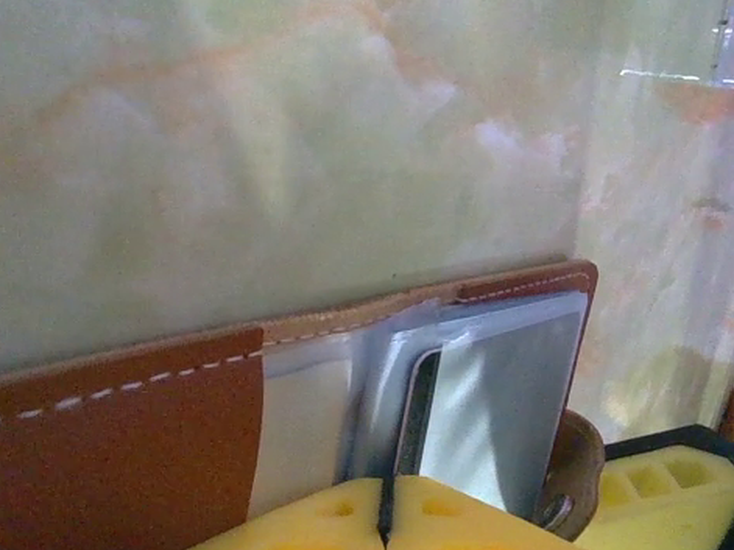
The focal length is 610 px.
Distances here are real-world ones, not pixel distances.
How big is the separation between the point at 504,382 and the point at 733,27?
0.160 m

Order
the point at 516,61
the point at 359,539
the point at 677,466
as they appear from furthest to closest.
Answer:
the point at 677,466 → the point at 516,61 → the point at 359,539

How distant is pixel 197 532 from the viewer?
70mm

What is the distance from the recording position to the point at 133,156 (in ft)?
0.183

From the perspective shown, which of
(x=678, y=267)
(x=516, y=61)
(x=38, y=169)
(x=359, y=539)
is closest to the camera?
(x=38, y=169)

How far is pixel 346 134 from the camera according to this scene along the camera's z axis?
0.076 metres

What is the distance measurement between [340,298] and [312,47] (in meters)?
0.032

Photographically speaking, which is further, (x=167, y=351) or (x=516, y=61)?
(x=516, y=61)

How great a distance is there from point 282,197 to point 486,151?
45 millimetres

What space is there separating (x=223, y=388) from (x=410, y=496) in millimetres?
31

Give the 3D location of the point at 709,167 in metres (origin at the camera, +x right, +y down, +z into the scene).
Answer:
(0.129, -0.040, 0.226)

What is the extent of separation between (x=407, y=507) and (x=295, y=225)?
1.53 inches

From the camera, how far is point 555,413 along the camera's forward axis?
13.3 centimetres

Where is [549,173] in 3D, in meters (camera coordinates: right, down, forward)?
(0.037, -0.020, 0.123)

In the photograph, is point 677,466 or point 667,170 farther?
point 667,170

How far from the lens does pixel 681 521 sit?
0.149 metres

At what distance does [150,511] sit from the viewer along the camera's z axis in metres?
0.064

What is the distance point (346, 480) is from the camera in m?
0.091

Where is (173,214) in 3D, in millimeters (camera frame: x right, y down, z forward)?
(-19, -6, 60)

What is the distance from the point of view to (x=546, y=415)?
13.0 cm

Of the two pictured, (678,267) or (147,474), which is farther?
(678,267)

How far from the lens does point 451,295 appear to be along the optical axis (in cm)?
10.1

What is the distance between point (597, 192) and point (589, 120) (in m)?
0.022
